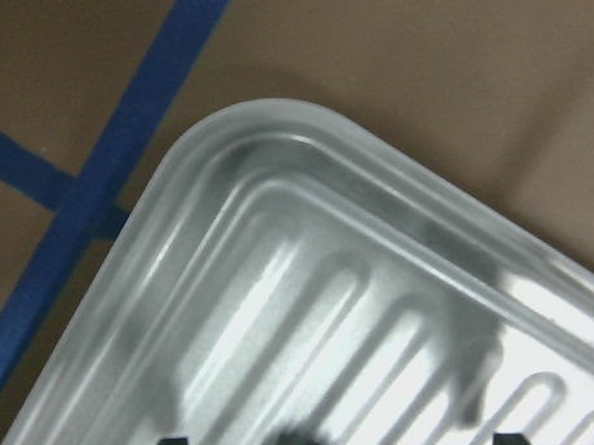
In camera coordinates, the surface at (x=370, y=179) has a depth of 14.0 centimeters.
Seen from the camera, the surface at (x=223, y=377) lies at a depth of 15.3 centimeters.
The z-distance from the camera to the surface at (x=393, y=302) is 14.9 centimeters.
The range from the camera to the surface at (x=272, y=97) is 13.7 centimeters.
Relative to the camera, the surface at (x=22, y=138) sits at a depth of 13.8 centimeters.
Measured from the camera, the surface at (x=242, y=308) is 14.8 centimeters away.
